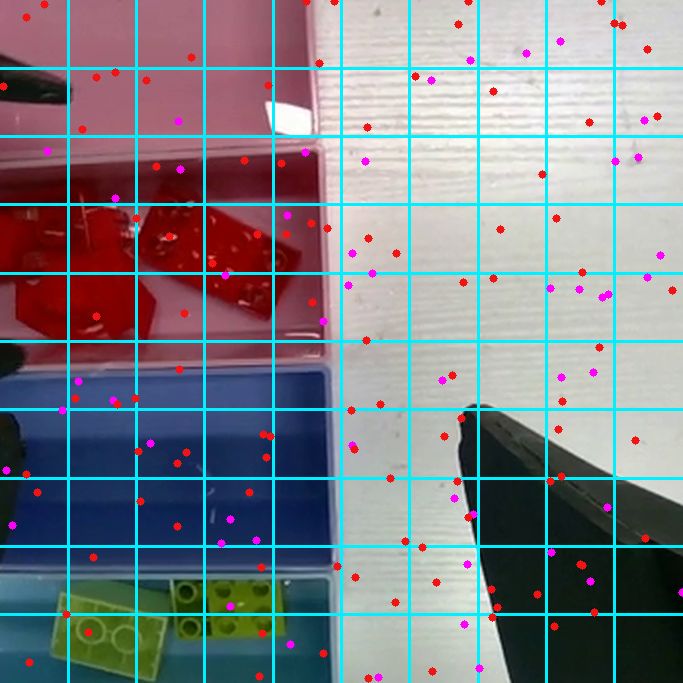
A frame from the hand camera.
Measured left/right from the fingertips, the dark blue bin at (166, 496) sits 0.038 m to the left.
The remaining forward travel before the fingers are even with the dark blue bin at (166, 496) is 0.081 m.
